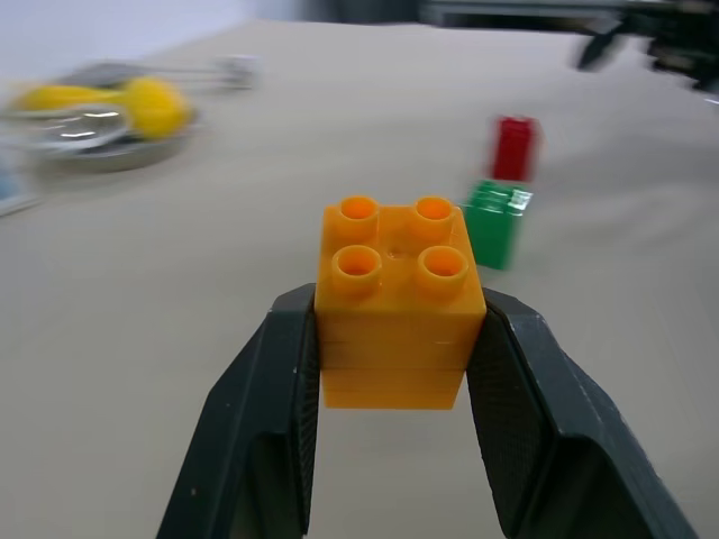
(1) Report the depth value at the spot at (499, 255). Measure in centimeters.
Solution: 25.7 centimeters
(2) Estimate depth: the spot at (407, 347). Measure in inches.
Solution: 3.5 inches
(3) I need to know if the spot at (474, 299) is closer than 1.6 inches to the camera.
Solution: no
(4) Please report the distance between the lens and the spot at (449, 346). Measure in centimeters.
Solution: 8.8 centimeters
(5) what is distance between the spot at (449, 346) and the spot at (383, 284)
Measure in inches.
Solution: 0.7 inches
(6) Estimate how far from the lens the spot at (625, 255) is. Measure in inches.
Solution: 10.8 inches
